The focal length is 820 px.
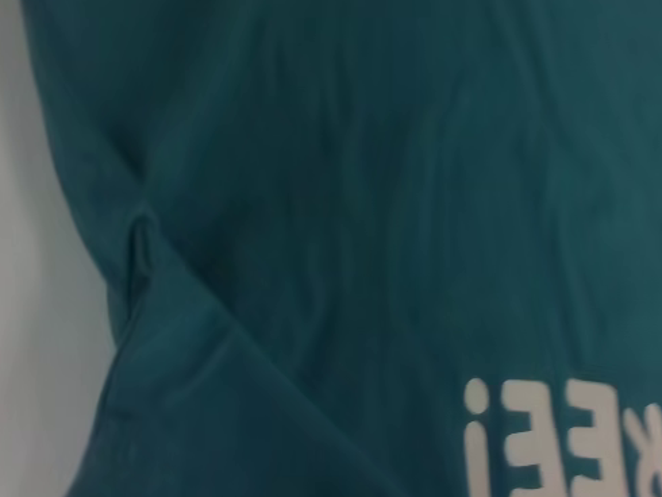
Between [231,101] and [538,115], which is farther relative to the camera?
[538,115]

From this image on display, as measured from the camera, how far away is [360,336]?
282 millimetres

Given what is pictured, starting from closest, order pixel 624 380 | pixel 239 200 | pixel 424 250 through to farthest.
1. pixel 239 200
2. pixel 424 250
3. pixel 624 380

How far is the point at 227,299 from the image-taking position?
0.25 metres

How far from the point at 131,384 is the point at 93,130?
76 millimetres

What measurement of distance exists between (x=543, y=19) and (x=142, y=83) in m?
0.23

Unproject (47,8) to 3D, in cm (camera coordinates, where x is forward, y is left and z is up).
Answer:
(24.9, 8.4, 7.1)

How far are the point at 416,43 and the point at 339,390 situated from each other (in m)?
0.16

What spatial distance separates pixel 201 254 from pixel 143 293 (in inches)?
1.05

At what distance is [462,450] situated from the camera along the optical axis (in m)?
0.30

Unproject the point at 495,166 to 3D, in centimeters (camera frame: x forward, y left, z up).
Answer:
(35.6, -7.1, 3.6)

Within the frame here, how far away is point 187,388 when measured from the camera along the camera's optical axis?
0.771 ft

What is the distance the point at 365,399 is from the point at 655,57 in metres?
0.31

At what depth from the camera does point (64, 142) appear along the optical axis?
0.780 feet

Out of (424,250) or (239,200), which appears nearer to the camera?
(239,200)

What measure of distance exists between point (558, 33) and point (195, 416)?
28.6cm

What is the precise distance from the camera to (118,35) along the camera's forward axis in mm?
260

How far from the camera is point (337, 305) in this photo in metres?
0.28

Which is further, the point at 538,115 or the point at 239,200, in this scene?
the point at 538,115

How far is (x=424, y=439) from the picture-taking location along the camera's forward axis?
0.29 m

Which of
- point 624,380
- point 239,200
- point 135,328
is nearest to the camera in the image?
point 135,328

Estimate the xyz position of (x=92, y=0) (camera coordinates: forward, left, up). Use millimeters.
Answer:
(259, 73, 76)

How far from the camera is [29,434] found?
8.42 inches
